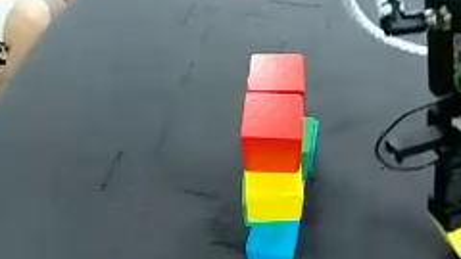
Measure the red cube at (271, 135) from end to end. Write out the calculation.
Real span ≈ 4.0 cm
Endpoints: (271, 94), (271, 171)
Span in pixels = 171 − 94 = 77 px
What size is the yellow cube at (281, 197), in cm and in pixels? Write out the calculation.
Real span ≈ 3.1 cm
Endpoints: (244, 197), (302, 197)
Span in pixels = 302 − 244 = 58 px
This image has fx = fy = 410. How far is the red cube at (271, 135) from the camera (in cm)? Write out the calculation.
Distance from the camera = focal length × real span / span in pixels = 410 × 4.0 / 77 = 21.3 cm
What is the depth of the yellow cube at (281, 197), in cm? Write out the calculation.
Distance from the camera = focal length × real span / span in pixels = 410 × 3.1 / 58 = 21.9 cm
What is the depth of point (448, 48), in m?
0.187
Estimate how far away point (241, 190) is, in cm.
31.4
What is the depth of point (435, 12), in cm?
17.7
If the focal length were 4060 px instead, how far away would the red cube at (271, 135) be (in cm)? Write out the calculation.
Distance from the camera = focal length × real span / span in pixels = 4060 × 4.0 / 77 = 210.9 cm
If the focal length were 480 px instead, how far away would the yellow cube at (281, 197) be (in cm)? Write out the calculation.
Distance from the camera = focal length × real span / span in pixels = 480 × 3.1 / 58 = 25.7 cm
